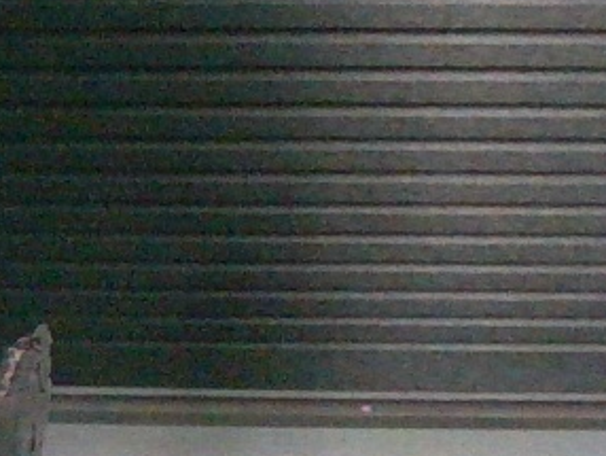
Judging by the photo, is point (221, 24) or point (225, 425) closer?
point (221, 24)

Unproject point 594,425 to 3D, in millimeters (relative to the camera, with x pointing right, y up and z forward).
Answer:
(201, -135, 595)

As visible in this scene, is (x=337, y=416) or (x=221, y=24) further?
(x=337, y=416)

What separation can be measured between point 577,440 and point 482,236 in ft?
0.615

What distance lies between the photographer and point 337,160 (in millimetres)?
491

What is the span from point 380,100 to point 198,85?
0.101m

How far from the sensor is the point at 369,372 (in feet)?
1.890

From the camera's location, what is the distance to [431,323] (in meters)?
0.557

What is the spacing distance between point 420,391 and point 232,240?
0.555 feet

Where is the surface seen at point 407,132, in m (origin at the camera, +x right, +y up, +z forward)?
(0.060, 0.055, 0.480)

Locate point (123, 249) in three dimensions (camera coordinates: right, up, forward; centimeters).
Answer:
(-11.0, -1.2, 52.9)

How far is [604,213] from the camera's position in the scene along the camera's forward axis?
1.667 feet

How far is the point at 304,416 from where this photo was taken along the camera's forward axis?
0.595 metres

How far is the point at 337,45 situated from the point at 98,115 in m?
0.141

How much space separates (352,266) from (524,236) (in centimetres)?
10.6

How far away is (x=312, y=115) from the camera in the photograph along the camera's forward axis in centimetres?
47.6

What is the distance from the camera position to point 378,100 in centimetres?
46.9

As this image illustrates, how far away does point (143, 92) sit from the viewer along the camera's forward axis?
47.0cm

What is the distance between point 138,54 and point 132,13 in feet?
0.075

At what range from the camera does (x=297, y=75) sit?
463mm
